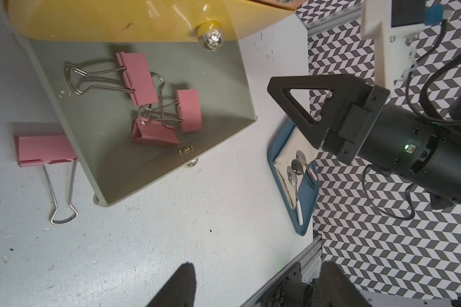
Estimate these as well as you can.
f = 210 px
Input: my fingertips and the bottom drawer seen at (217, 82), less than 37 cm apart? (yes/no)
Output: Yes
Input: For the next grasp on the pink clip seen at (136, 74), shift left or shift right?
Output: Left
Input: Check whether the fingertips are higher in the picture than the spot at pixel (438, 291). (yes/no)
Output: Yes
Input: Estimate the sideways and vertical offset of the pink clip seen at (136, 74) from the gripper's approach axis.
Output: Left by 12.1 cm and up by 4.7 cm
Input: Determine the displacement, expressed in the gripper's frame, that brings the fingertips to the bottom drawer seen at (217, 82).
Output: Left by 4.0 cm, up by 2.6 cm and forward by 24.4 cm
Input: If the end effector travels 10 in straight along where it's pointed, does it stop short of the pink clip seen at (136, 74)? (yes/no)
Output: No
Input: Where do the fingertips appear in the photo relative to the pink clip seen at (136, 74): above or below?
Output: Below
